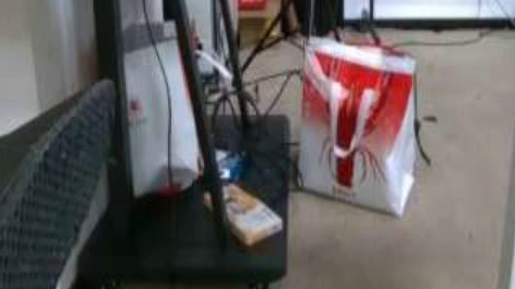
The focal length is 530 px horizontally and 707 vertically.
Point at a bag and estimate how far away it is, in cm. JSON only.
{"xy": [359, 107], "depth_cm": 134.3}
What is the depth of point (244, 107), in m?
1.55
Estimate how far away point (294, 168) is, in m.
1.50
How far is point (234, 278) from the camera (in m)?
1.06
